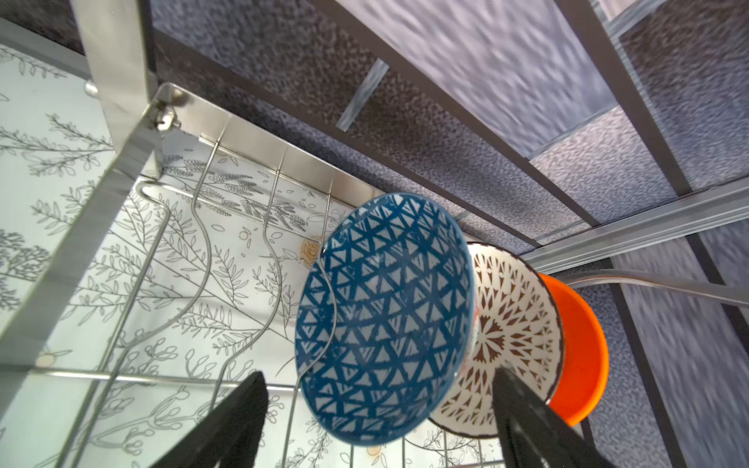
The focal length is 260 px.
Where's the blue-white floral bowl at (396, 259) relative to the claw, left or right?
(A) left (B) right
(B)
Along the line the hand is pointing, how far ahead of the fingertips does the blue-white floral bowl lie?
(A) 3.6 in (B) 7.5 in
(A)
